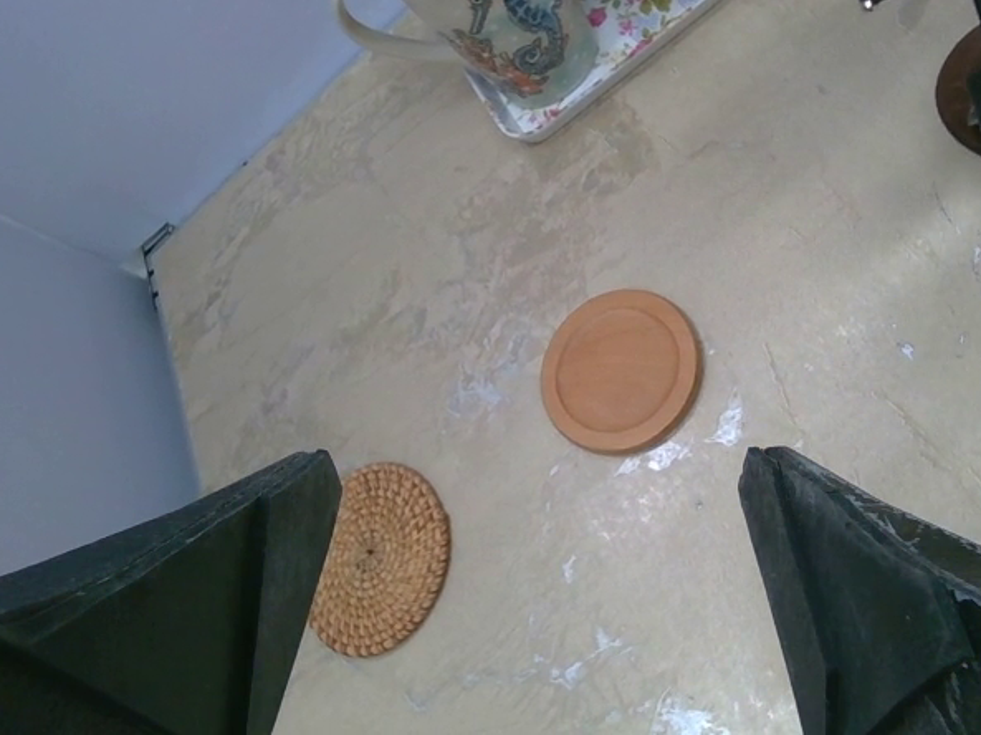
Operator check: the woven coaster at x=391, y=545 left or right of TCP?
Left!
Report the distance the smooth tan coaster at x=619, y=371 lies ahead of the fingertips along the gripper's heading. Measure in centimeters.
Around 16.1 centimeters forward.
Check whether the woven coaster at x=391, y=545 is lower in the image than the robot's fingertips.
Yes.
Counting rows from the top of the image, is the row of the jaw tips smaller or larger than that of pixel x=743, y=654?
The row number is smaller for the jaw tips.
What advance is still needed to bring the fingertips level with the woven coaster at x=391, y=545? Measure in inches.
Something like 4.2 inches.
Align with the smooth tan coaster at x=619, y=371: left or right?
It's right for the smooth tan coaster at x=619, y=371.
